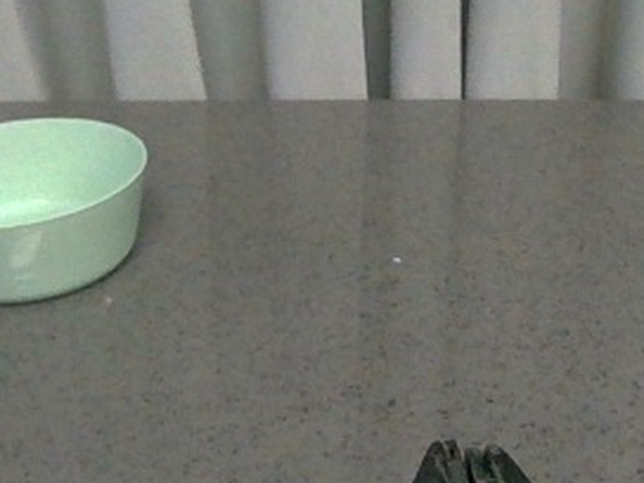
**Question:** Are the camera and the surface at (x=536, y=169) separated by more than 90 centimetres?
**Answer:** no

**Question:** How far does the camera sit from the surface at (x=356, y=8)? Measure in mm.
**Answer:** 606 millimetres

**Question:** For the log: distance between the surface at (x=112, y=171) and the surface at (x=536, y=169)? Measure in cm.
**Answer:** 23.3 centimetres

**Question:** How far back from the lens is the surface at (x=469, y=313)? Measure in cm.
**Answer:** 40.4 centimetres

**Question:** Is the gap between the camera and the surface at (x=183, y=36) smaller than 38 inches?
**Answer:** yes

